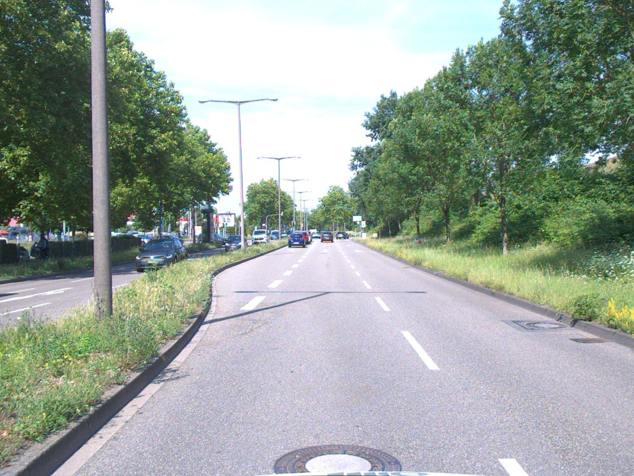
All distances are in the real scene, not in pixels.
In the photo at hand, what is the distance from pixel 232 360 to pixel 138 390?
1790 millimetres

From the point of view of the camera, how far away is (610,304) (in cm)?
1047

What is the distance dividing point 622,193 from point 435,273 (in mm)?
9782

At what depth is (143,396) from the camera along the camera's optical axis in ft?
20.0

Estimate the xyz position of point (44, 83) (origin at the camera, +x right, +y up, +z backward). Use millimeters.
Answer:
(-11015, 5929, -26322)

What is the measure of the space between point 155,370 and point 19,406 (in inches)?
83.8

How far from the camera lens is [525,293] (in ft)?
47.7

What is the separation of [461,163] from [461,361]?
84.5 feet

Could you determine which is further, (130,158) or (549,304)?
(130,158)

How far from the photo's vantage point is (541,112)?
52.4 ft

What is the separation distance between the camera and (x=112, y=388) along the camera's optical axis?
5669mm

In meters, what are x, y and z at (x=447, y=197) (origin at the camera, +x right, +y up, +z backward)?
(9.49, 2.78, -46.22)

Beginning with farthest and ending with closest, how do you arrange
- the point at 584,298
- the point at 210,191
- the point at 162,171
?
the point at 210,191
the point at 162,171
the point at 584,298

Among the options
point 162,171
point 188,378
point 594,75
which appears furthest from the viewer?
point 162,171

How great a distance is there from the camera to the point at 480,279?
61.9 feet

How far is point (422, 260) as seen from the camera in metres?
30.9

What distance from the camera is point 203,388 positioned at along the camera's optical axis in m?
6.40

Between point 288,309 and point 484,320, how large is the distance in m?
4.02

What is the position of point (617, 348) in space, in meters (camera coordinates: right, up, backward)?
(4.22, -1.48, -8.82)

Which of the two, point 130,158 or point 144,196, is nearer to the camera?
point 130,158

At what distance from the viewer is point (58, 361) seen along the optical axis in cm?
646

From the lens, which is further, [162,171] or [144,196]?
[144,196]

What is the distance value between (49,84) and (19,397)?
2390cm
